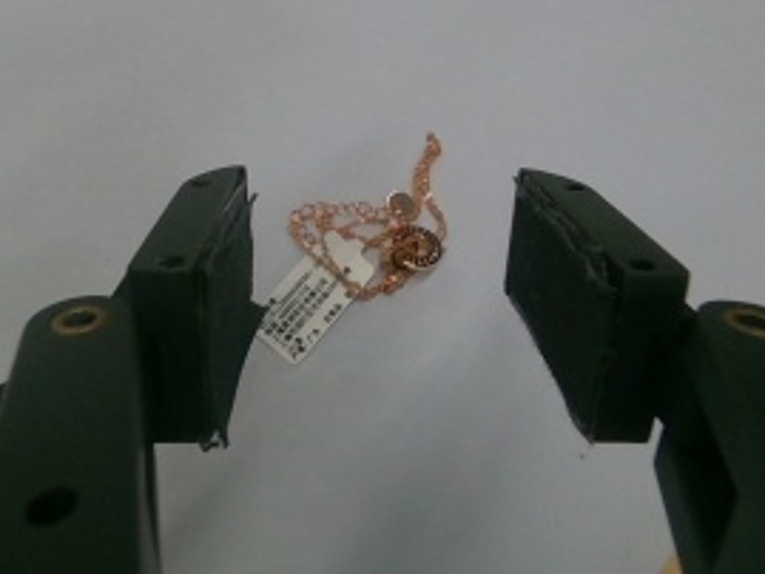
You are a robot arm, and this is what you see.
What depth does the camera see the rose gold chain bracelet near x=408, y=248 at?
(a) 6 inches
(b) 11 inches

(a) 6 inches

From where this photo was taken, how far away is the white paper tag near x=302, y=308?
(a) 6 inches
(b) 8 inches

(a) 6 inches

